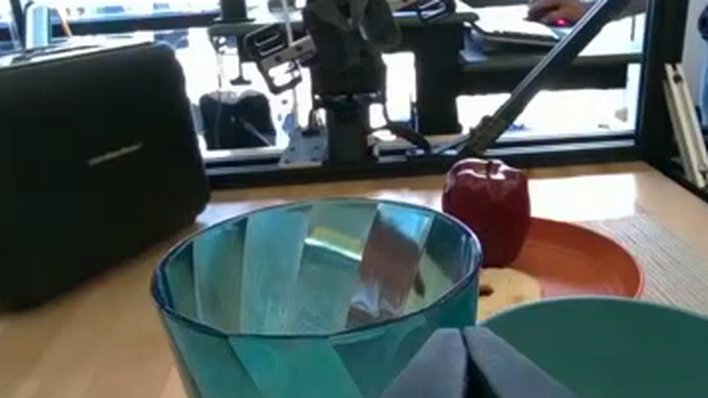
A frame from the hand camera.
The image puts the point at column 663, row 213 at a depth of 600 mm.
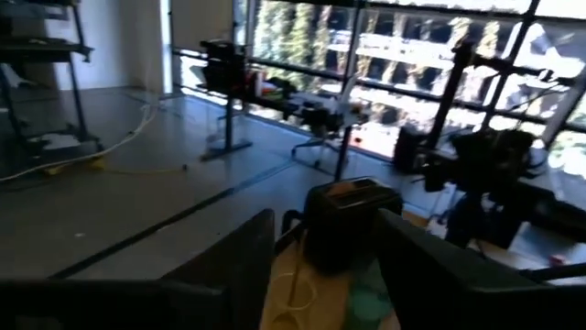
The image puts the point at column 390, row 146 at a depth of 3471 mm.
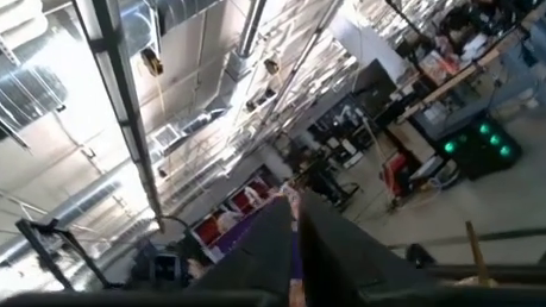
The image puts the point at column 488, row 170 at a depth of 3620 mm.
